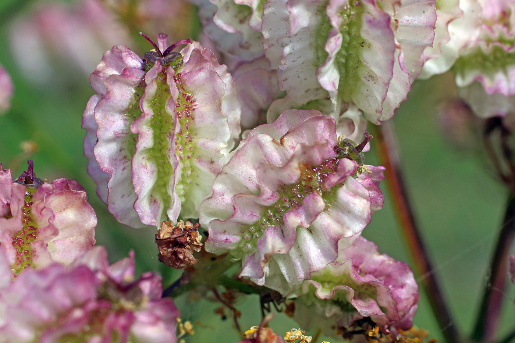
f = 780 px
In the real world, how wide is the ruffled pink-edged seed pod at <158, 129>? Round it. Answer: 1 cm
